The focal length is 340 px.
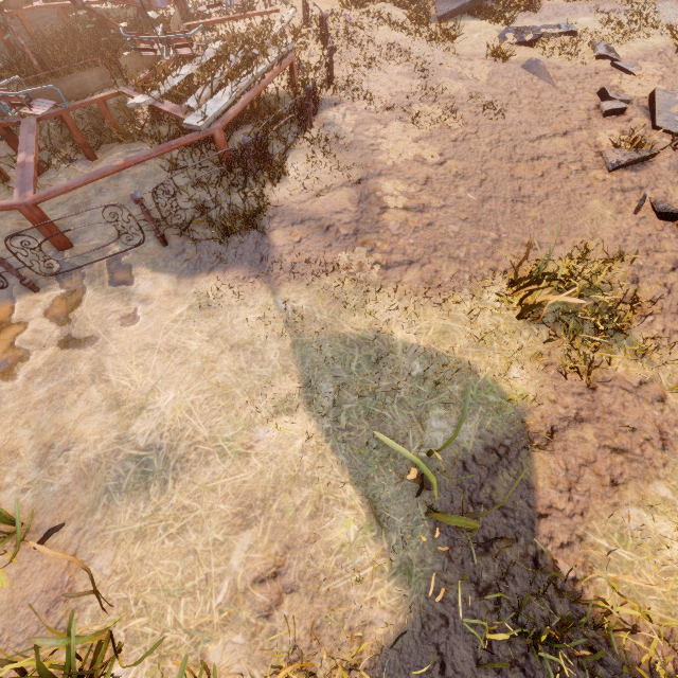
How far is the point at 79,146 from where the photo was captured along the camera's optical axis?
22.9 ft

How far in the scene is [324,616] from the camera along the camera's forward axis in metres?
3.01

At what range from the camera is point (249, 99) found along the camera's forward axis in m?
6.50

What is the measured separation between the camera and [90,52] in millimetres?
9008

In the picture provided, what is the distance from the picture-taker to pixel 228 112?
6180 mm

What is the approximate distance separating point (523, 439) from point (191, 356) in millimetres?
4128

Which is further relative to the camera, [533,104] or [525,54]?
[525,54]

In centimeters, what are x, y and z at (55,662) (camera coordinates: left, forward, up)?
(238, 284, -271)

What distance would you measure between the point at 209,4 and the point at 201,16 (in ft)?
13.8

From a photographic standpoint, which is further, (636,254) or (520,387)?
(636,254)

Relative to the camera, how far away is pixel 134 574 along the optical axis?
3199mm

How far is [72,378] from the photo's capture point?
432 centimetres

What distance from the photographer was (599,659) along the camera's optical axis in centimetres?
283

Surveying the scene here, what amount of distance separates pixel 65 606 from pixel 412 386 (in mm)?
3998

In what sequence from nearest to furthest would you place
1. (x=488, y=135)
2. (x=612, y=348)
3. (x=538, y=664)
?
(x=538, y=664) → (x=612, y=348) → (x=488, y=135)

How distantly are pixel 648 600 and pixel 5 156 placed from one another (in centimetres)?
1288

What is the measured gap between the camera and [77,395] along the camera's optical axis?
4176 millimetres

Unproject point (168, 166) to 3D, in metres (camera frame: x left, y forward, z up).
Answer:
(3.19, 6.35, 3.23)

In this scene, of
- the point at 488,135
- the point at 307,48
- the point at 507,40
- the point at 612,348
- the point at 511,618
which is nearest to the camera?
the point at 511,618

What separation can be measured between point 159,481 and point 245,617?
1565mm

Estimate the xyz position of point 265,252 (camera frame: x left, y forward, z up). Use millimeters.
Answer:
(1132, 5211, 1327)

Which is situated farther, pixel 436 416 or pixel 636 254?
pixel 636 254

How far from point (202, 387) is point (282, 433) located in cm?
118
